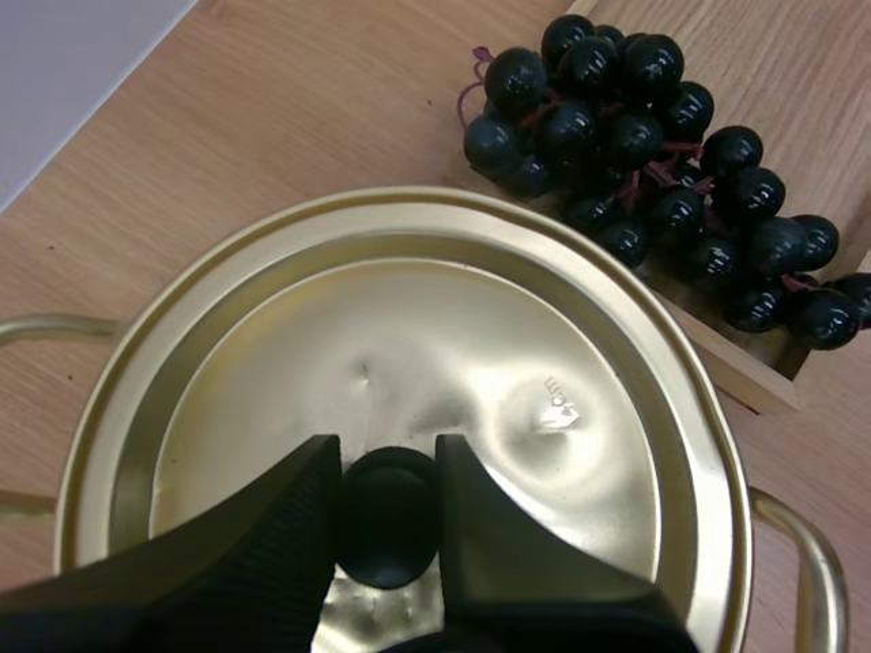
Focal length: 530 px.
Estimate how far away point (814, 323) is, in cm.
17.3
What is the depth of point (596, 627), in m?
0.049
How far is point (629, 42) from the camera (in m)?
0.177
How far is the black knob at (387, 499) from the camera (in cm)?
11.3
